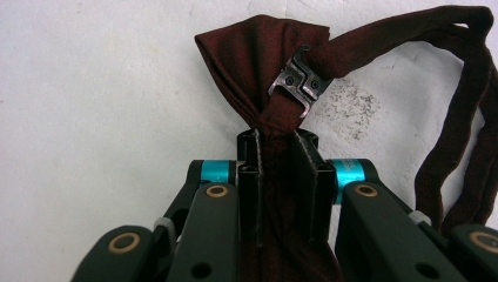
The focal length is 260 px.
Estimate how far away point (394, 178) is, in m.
0.115
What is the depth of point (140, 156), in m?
0.126
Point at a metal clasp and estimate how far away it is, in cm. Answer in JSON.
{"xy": [297, 79], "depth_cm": 9.2}
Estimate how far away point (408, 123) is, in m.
0.116
